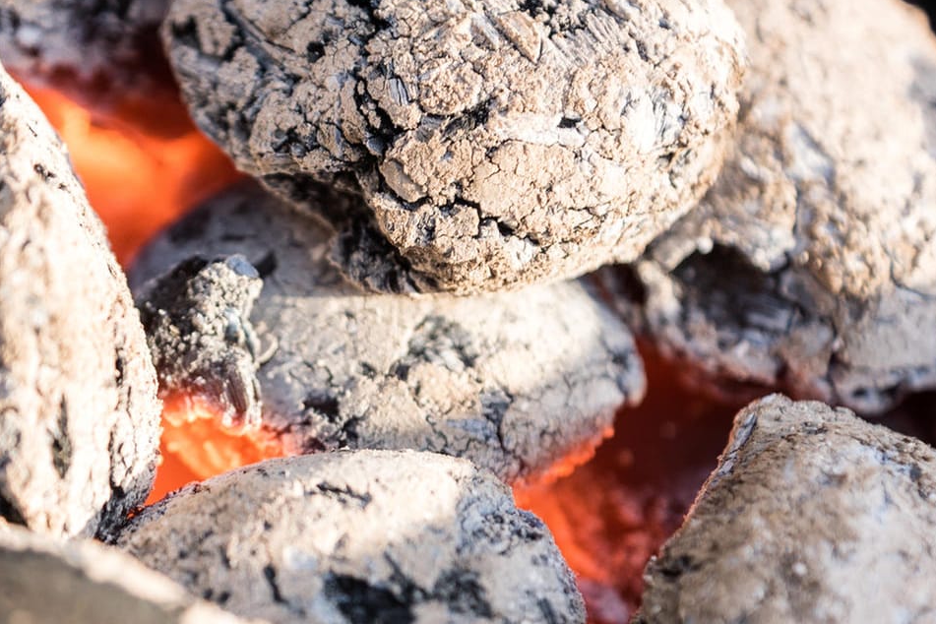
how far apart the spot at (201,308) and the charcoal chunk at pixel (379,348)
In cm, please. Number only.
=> 2.0
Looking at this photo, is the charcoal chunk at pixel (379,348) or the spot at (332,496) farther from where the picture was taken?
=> charcoal chunk at pixel (379,348)
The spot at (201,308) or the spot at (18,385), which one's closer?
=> spot at (18,385)
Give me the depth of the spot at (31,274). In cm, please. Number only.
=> 11.6
